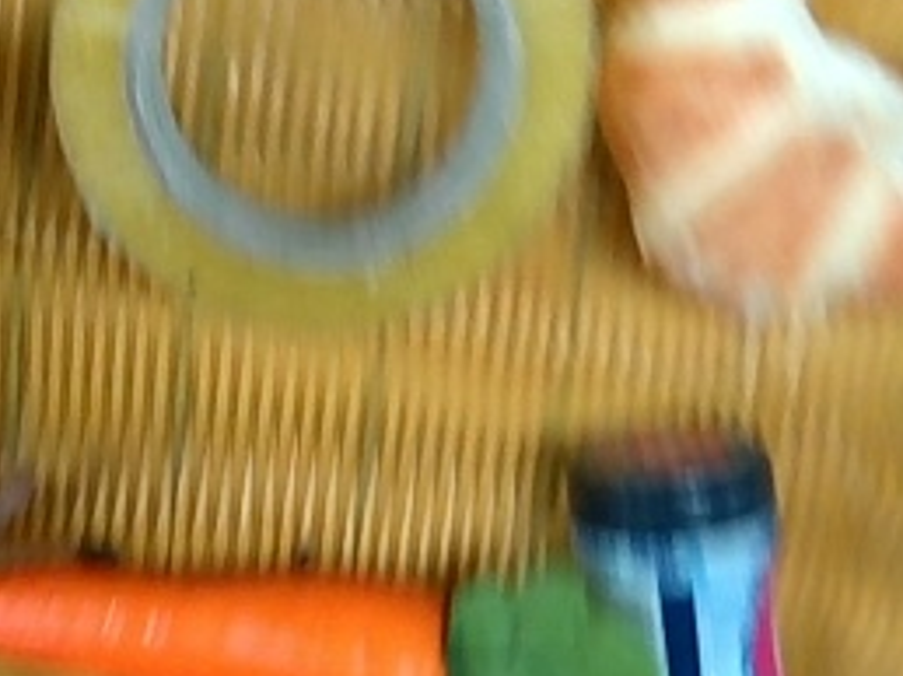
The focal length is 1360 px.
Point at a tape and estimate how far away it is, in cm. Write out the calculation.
Pixel: (257, 260)
Endpoints: (54, 56), (593, 56)
Apparent size = 593 - 54 = 539 px
Actual size ≈ 11.0 cm
Depth = focal length · actual size / apparent size = 1360 · 11.0 / 539 = 27.8 cm
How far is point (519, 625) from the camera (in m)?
0.325
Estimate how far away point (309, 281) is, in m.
0.294
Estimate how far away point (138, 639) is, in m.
0.342
